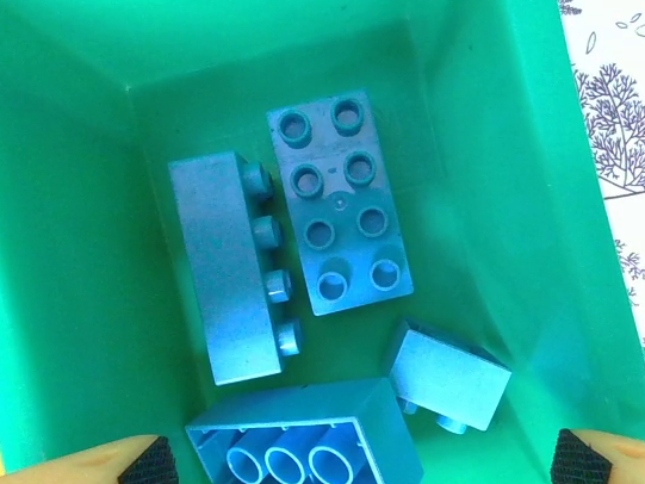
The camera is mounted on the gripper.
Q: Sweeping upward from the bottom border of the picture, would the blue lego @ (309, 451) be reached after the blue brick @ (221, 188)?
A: no
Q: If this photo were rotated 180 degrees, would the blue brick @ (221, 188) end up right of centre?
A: yes
